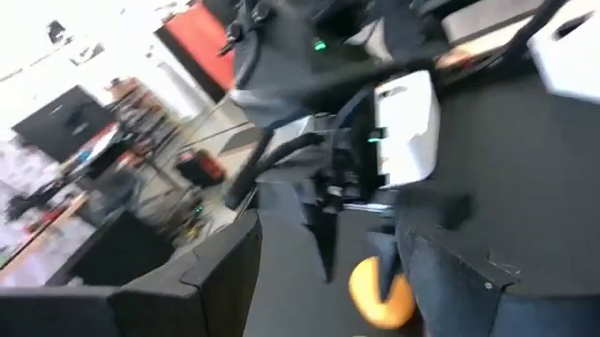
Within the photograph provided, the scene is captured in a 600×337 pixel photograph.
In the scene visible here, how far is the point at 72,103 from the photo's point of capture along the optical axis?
8.863 feet

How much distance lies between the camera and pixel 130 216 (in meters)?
2.52

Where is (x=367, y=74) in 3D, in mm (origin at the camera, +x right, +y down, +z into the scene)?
(46, -69, 214)

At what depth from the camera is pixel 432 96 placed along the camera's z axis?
513 millimetres

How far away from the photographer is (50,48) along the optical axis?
3707mm

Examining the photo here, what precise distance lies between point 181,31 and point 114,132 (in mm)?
2954

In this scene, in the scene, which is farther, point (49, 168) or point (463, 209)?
point (49, 168)

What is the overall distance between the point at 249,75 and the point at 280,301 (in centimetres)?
34.9

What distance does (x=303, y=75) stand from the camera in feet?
0.56

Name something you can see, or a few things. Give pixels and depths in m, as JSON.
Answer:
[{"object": "lemon", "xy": [367, 291], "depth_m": 0.308}]

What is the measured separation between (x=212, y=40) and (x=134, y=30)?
3.880 ft

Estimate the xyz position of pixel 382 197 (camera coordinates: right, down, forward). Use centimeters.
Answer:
(6.1, 2.0, 23.3)

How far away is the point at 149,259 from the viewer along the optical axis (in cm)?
256.3

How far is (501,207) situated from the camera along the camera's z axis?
13.79 inches

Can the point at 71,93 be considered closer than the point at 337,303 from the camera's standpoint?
No

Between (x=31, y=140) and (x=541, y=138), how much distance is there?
3.46 meters

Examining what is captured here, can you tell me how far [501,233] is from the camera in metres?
0.33
